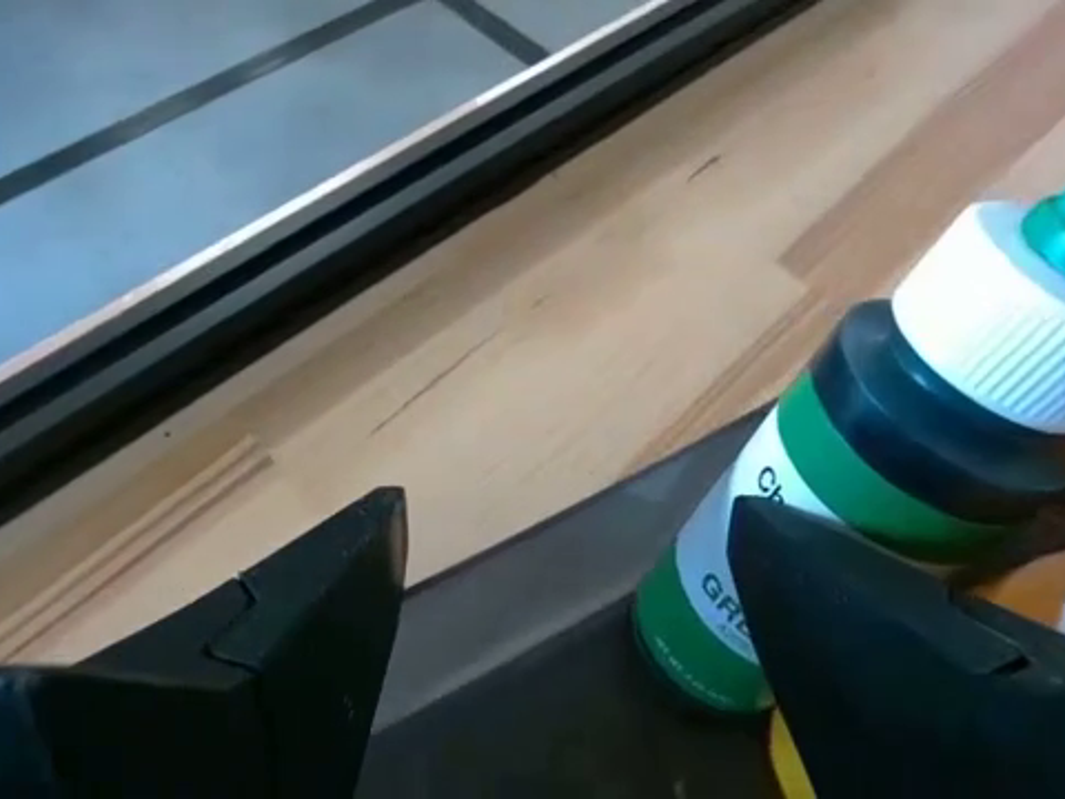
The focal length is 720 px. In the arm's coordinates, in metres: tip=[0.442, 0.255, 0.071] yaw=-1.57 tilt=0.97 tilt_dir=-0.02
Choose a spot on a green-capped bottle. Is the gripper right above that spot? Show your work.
Green-capped bottle: at (704, 582)
Going straight down, the gripper lands at: (555, 643)
Gap right in the image ~ 0.023 m
Gap up in the image ~ 0.001 m
Image right, in the arm's axes = (cos(yaw), sin(yaw)) = (cos(-1.57), sin(-1.57)) = (0.001, -1.000)
Image up, in the arm's axes = (-sin(yaw), cos(yaw)) = (1.000, 0.001)
Move = gap right * image right + gap up * image up = 0.023 * (0.001, -1.000) + 0.001 * (1.000, 0.001) = (0.001, -0.023) m
New position = tip + move = (0.442, 0.255) + (0.001, -0.023) = (0.443, 0.232) m
Length of the move = sqrt(0.001**2 + (-0.023)**2) = 0.023 m
Lined up (within 0.02 m)? 0.023 >= 0.02, so no
